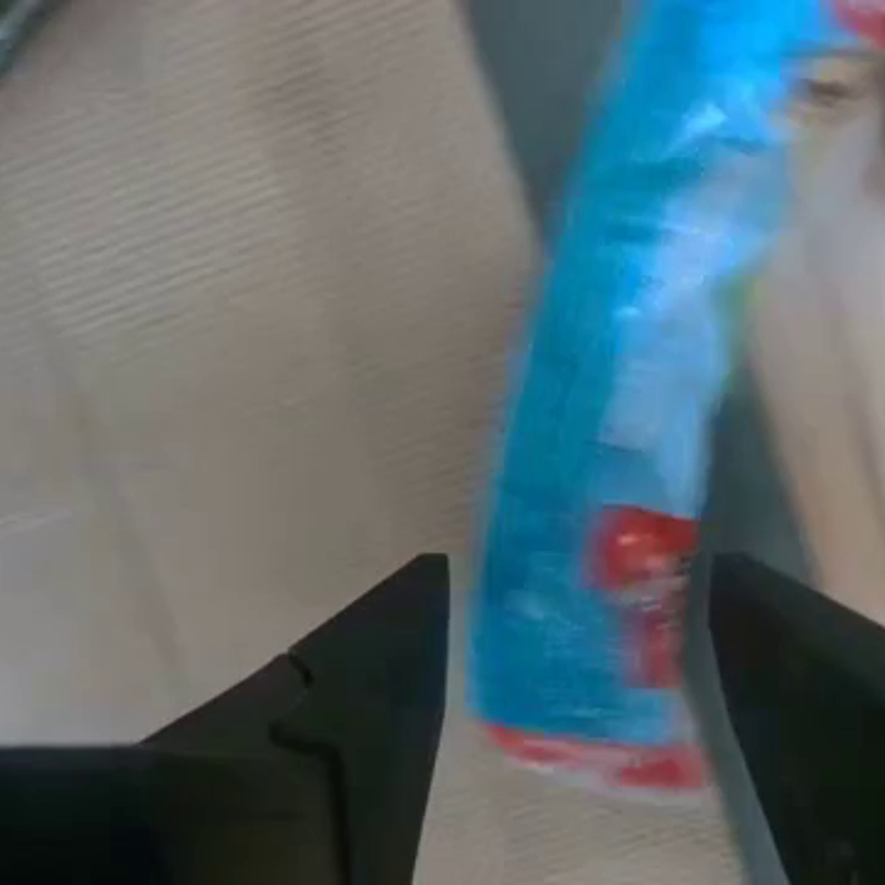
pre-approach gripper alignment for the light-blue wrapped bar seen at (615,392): 0.2 inches right, 1.0 inches up
